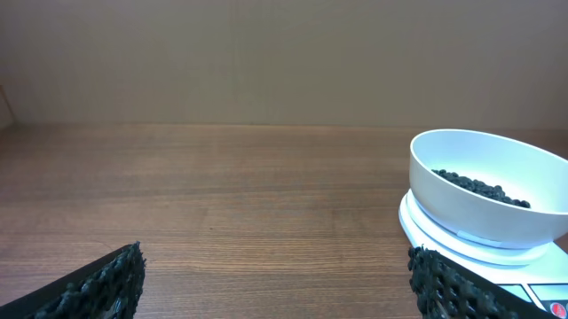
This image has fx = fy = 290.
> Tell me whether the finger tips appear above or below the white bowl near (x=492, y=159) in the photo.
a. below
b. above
a. below
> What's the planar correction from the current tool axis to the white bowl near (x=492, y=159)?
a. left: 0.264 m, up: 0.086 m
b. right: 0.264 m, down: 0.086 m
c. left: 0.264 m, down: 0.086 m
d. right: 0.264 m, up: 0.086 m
b. right: 0.264 m, down: 0.086 m
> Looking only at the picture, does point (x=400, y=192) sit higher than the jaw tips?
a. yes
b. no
a. yes
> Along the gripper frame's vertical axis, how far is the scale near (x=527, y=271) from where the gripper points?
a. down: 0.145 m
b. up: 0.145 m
a. down: 0.145 m
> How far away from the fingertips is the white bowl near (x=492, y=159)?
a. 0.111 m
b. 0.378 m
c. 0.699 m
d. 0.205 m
b. 0.378 m
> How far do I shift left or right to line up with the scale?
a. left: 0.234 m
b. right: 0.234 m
b. right: 0.234 m
